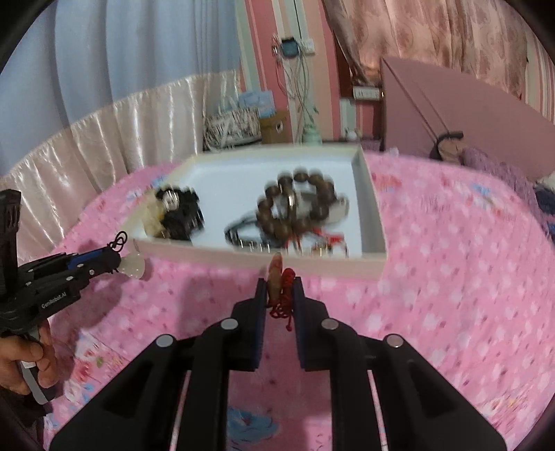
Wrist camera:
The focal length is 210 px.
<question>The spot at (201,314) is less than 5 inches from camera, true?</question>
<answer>No</answer>
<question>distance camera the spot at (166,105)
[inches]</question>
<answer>23.3</answer>
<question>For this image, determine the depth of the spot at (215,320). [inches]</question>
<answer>6.7</answer>
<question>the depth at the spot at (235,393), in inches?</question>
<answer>4.7</answer>
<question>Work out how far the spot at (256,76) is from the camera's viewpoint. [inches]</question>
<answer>39.8</answer>
